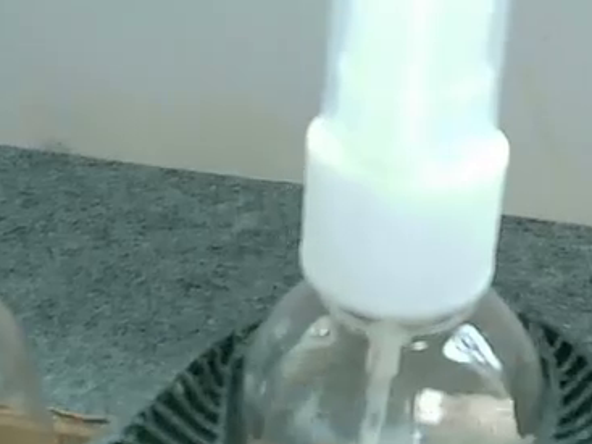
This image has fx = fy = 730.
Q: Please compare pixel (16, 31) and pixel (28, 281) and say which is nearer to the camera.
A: Should be pixel (28, 281).
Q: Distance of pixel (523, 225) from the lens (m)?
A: That's 0.28 m.
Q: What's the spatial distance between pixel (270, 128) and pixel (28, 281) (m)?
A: Best guess: 0.10 m.
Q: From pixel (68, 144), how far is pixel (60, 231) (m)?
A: Straight line: 0.06 m.
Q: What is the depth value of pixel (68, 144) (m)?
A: Depth: 0.32 m.
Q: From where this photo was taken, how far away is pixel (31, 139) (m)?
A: 0.33 m or so.
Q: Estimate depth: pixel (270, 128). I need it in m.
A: Roughly 0.30 m.
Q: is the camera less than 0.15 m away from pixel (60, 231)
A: No
